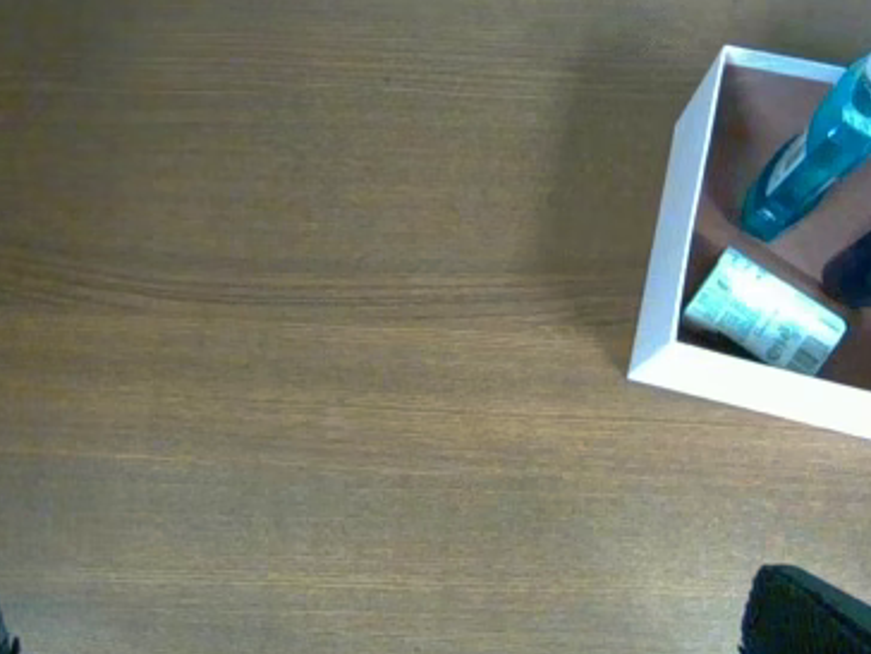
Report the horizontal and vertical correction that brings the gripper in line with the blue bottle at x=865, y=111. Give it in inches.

9.7 to the right and 0.1 up

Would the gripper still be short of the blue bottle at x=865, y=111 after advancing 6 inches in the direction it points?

Yes

